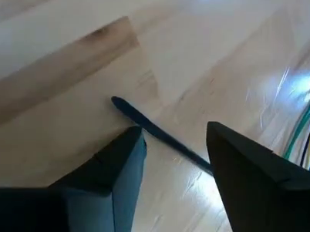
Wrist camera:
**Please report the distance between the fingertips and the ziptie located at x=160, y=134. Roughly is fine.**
1 cm

